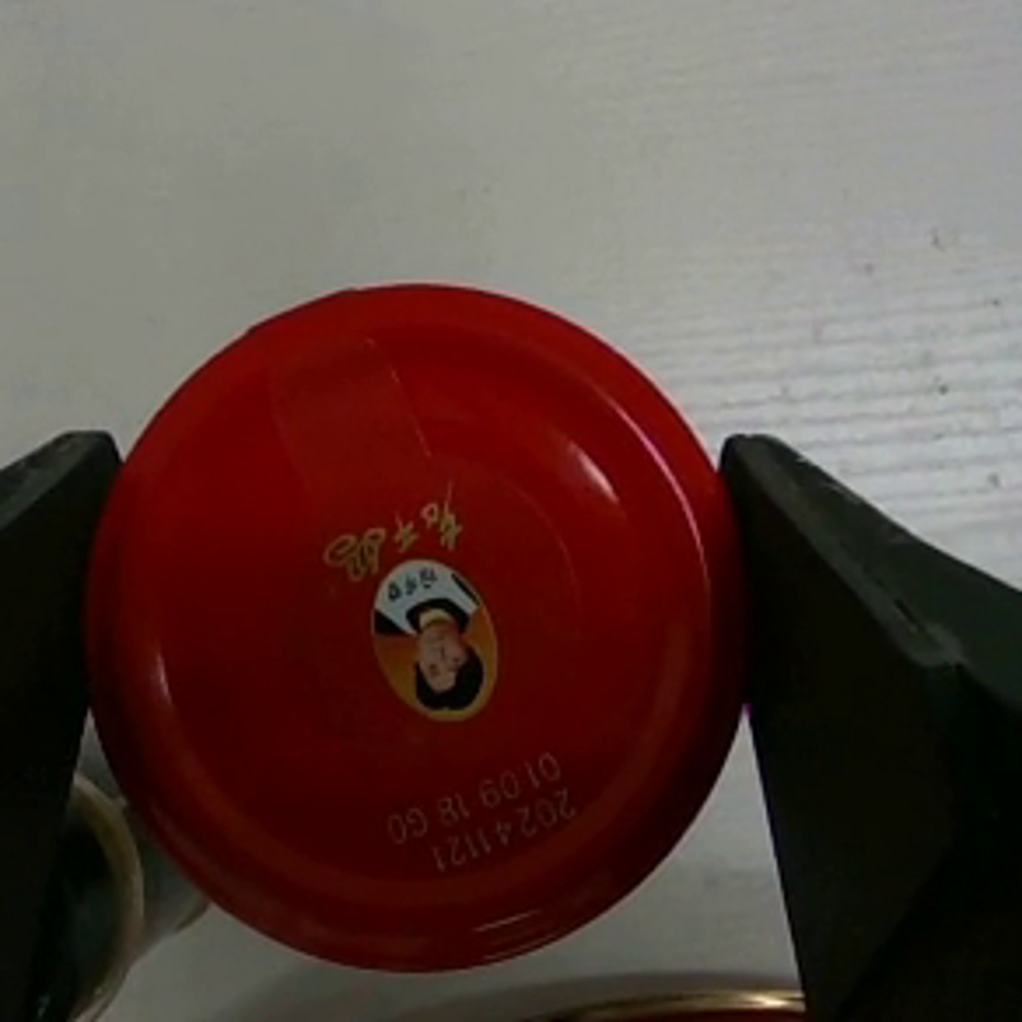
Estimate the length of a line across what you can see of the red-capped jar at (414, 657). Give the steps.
Actual size: about 6.5 cm
Edges: (414, 288), (414, 967)
Apparent size = 967 - 288 = 679 px
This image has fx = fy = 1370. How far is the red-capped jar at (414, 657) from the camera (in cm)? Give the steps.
Depth = focal length * actual size / apparent size = 1370 * 6.5 / 679 = 13.1 cm
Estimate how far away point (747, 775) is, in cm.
25.4
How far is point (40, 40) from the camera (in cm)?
29.2
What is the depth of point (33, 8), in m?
0.29
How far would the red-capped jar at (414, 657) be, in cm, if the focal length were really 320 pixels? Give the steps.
Depth = focal length * actual size / apparent size = 320 * 6.5 / 679 = 3.1 cm
